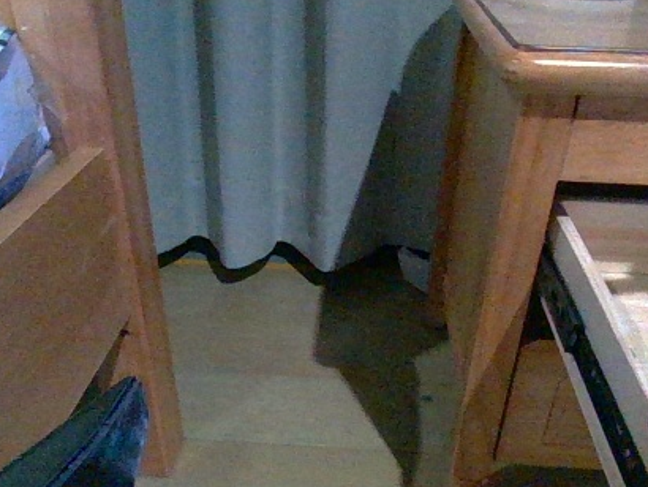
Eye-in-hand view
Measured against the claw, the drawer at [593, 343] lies right.
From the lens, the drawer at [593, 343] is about fourteen inches away.
